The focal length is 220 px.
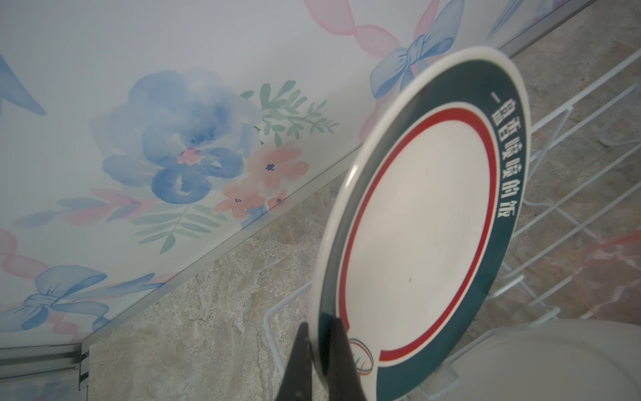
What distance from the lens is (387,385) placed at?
0.132 meters

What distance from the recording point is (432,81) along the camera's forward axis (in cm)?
8.1

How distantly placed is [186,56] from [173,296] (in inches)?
12.26

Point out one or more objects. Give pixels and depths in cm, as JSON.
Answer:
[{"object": "white plate", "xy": [415, 225], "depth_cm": 12.2}]

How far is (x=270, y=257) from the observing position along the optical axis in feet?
1.058

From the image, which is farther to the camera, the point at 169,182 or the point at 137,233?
the point at 137,233

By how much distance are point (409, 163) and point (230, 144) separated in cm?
21.7

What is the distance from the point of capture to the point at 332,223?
0.072 metres

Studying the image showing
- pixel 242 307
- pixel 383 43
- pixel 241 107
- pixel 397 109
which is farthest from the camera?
pixel 242 307

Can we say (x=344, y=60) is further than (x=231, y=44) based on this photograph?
Yes

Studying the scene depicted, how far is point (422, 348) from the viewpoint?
152mm

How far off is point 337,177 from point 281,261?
144 millimetres

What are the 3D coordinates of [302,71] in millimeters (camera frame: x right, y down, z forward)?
(-14, -135, 241)

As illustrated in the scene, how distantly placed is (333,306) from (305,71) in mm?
233

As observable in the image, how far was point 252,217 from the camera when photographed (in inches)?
14.49

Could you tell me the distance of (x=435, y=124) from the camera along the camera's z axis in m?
0.103

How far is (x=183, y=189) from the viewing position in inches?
10.74

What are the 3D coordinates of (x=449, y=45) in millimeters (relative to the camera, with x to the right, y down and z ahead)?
(189, -211, 315)
